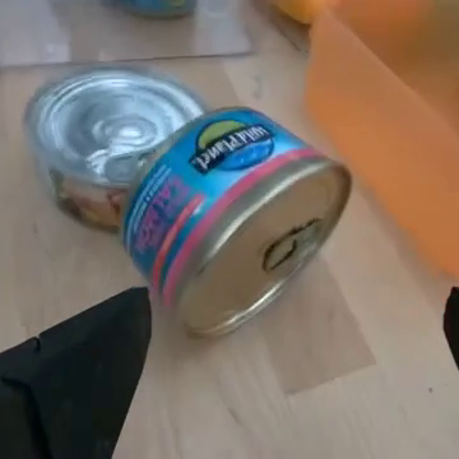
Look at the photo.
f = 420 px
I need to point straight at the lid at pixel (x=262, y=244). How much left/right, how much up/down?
left by 0.3 inches and up by 0.1 inches
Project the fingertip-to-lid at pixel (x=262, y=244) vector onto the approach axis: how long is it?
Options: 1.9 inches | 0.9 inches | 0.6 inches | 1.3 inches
1.3 inches
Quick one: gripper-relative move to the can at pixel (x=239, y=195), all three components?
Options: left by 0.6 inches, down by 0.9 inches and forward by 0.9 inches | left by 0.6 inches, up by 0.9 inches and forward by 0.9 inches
left by 0.6 inches, up by 0.9 inches and forward by 0.9 inches
